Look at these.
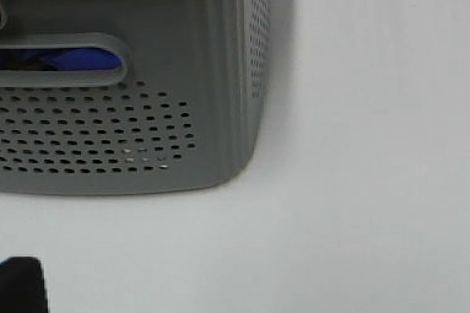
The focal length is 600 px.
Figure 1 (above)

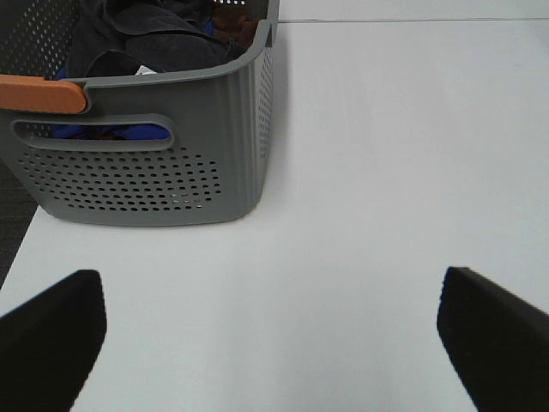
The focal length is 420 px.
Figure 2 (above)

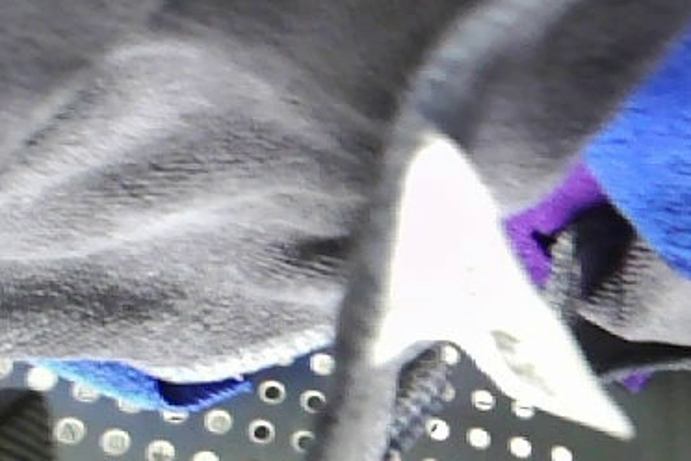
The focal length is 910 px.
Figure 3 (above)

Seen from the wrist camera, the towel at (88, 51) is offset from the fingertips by 38 mm to the left.
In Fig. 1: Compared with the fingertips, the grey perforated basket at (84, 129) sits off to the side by 120 mm to the left.
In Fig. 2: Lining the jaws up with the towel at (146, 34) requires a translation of 138 mm to the left and 62 mm up.
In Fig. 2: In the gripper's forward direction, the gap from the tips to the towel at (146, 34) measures 416 mm.
